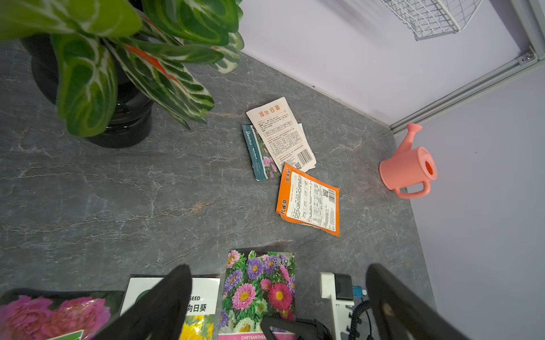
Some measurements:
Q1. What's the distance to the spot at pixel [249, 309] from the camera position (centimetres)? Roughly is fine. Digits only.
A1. 28

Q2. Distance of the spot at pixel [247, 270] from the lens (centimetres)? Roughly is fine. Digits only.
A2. 31

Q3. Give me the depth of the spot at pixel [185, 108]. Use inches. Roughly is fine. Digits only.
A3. 5

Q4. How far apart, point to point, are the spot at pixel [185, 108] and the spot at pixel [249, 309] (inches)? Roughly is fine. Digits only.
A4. 11

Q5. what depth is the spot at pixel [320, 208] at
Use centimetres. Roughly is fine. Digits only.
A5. 43

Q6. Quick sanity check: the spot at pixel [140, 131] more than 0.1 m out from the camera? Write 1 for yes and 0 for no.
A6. 1

